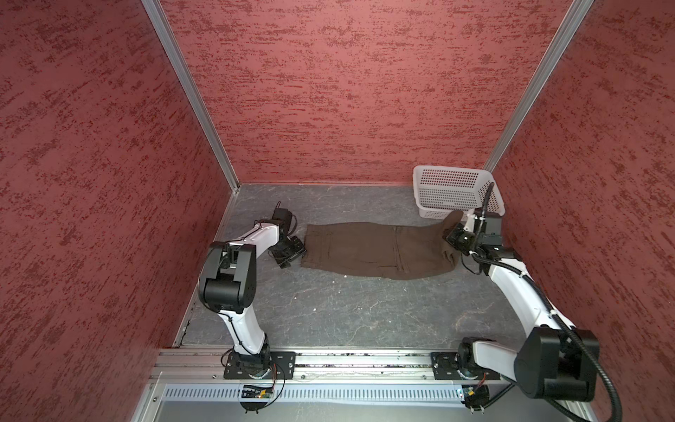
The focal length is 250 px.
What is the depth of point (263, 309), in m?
0.86
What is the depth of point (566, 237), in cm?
77.9
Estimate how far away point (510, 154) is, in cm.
104.9
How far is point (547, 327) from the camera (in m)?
0.42
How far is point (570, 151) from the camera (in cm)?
77.1
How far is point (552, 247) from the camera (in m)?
0.83
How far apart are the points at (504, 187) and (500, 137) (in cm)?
21.3
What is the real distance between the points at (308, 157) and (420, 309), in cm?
76.7
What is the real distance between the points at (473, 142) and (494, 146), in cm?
9.7
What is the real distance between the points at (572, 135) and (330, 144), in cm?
81.4
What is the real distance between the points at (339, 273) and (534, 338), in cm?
62.5
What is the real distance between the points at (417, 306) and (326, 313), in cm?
31.2
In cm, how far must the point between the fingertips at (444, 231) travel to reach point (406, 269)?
19.2
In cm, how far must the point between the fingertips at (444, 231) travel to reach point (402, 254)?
19.4
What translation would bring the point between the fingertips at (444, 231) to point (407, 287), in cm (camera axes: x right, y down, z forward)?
-11.3, 20.6, 4.9
